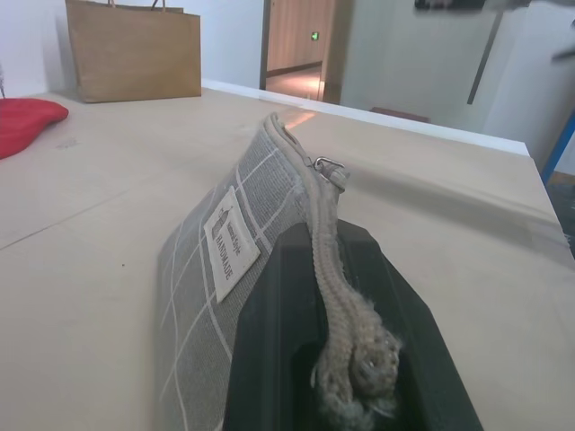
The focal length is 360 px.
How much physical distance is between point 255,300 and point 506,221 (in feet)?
1.185

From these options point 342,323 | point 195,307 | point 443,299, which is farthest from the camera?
point 443,299

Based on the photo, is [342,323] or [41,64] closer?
[342,323]

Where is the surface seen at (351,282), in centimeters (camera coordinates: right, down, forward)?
(1.2, 1.3, 6.7)

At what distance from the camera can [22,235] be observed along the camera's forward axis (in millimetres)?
258

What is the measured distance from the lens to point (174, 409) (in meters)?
0.136

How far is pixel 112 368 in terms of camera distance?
16.8 centimetres

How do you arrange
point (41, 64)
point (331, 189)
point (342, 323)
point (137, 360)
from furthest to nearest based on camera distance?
point (41, 64) > point (137, 360) > point (331, 189) > point (342, 323)

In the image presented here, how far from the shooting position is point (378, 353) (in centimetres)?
5.8

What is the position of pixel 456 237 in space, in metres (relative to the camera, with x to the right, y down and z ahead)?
(0.149, 0.021, 0.308)

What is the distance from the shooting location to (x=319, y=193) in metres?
0.105

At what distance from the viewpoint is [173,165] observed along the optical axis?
394 mm

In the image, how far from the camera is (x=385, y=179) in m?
0.413

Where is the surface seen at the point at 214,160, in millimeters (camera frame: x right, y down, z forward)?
(-85, -63, 417)

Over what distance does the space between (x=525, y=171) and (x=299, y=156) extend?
49.9cm

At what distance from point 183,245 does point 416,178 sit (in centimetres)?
32.1

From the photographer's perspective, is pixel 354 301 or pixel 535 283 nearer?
pixel 354 301

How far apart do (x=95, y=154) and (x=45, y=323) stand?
0.264m

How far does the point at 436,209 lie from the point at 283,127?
0.814 ft

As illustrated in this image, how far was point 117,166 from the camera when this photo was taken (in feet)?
1.246

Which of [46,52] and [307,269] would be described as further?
[46,52]

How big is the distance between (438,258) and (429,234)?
3.6 centimetres

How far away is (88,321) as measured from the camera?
193 mm
